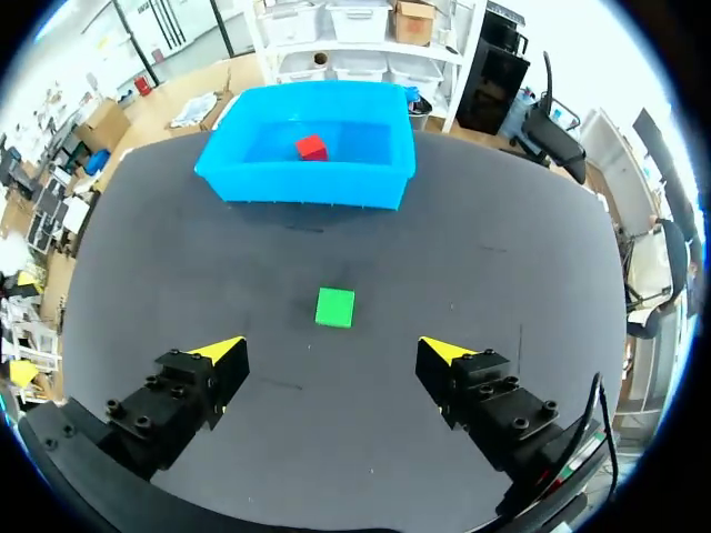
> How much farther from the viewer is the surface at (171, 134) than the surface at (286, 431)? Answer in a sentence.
The surface at (171, 134) is farther by 91.5 cm.
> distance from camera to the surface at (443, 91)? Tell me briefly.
Estimated at 114.2 cm.
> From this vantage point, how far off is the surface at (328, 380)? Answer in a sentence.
I'd estimate 19.4 cm.
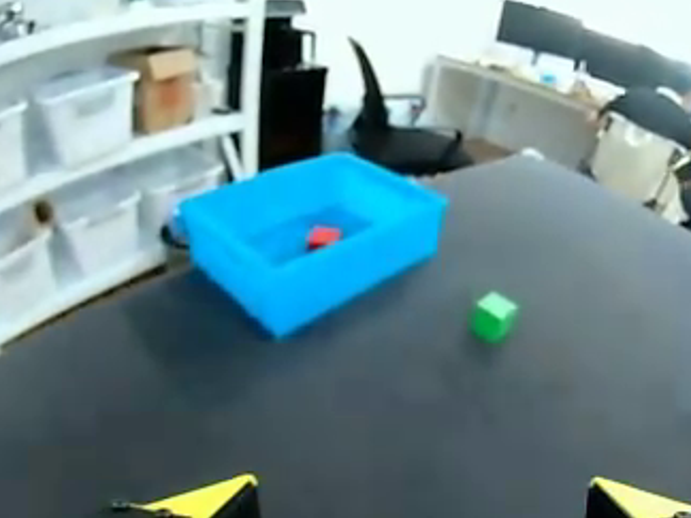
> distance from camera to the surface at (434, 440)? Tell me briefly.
Estimated at 29.6 cm.
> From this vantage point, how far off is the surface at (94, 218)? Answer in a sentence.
I'd estimate 130.2 cm.
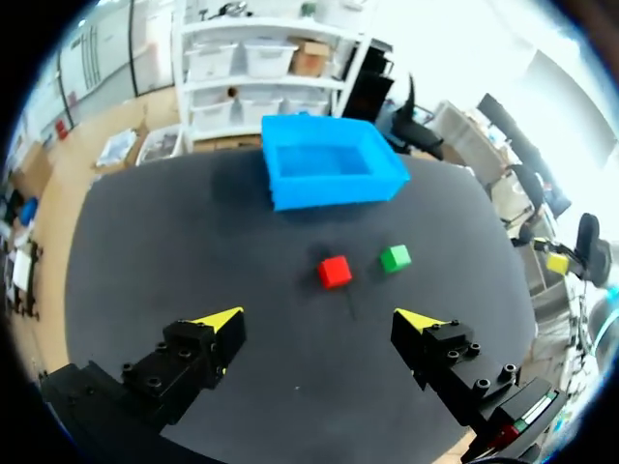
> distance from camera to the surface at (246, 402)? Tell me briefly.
Estimated at 16.5 cm.
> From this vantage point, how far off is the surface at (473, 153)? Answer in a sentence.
I'd estimate 212.1 cm.
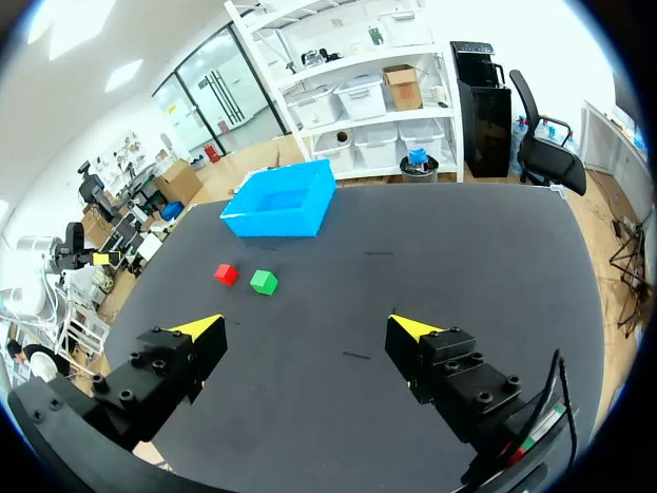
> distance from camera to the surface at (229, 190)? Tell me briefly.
Estimated at 250.2 cm.
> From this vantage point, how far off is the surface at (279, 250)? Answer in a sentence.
I'd estimate 42.6 cm.
